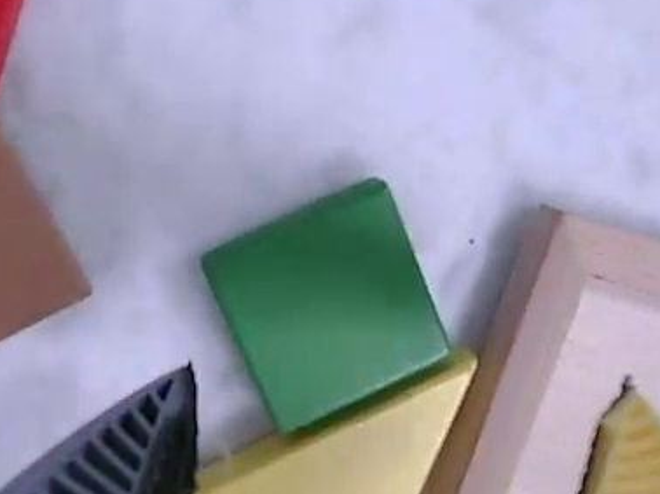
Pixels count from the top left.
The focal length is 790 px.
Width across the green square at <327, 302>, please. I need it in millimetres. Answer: 34 millimetres.
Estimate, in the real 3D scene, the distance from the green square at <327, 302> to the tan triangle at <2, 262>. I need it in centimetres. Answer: 5.5 centimetres.
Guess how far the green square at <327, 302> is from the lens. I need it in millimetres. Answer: 137 millimetres.
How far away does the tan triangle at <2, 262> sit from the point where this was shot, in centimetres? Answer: 12.8 centimetres.
